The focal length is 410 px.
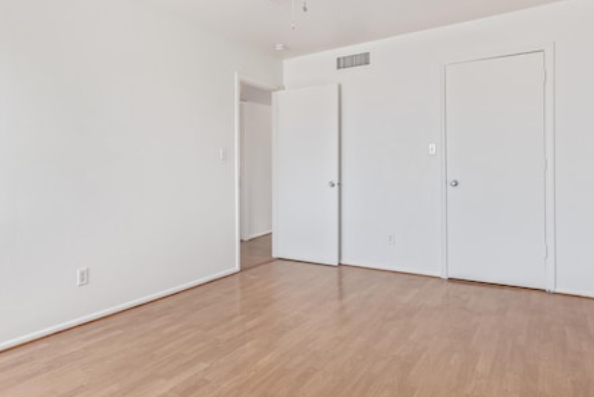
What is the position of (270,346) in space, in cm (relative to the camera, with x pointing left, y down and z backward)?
(17, 91, -260)

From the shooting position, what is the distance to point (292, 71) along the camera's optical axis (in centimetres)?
494

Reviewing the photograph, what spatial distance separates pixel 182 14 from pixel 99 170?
5.13 feet

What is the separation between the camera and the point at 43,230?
2594mm

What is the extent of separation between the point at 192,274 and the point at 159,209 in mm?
746

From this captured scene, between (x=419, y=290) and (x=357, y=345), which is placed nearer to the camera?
(x=357, y=345)

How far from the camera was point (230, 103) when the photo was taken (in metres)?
4.12

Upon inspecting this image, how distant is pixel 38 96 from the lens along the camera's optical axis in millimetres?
2511

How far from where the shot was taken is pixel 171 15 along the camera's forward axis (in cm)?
339

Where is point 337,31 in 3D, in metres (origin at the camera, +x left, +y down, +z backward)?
(-0.39, -1.66, -3.98)

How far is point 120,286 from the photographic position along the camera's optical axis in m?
3.14

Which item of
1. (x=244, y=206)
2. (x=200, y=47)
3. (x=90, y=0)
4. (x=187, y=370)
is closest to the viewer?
(x=187, y=370)

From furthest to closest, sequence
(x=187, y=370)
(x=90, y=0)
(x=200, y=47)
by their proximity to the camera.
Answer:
(x=200, y=47), (x=90, y=0), (x=187, y=370)

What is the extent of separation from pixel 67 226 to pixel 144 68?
1384mm

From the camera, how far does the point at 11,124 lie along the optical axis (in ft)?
7.81

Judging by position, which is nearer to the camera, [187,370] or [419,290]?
[187,370]

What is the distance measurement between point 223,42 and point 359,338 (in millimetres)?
3005

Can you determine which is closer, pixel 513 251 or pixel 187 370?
pixel 187 370

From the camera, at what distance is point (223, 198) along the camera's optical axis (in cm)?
411

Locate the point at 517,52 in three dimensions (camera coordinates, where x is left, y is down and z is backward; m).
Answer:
(-1.94, -1.30, -3.67)

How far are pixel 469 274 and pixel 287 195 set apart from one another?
2.07m

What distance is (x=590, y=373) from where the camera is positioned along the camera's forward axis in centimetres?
237

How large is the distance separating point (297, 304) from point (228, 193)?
1.39m
